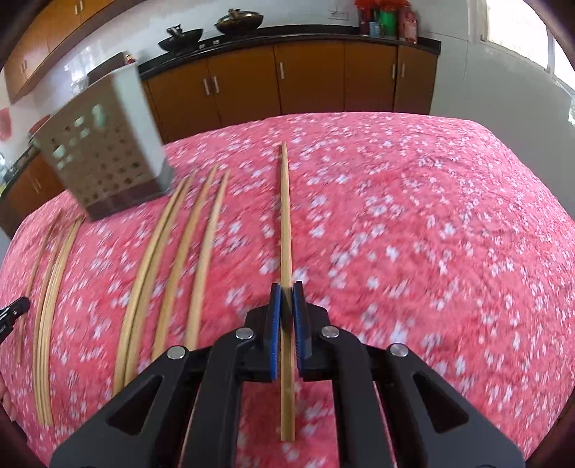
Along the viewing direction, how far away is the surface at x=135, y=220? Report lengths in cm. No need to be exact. 19
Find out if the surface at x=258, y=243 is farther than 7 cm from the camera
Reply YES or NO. YES.
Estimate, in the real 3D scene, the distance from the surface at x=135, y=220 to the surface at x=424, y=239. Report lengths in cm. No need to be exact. 26
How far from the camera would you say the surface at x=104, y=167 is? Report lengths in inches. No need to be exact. 6
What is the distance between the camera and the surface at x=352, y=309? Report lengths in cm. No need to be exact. 12
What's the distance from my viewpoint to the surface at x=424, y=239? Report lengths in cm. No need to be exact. 14
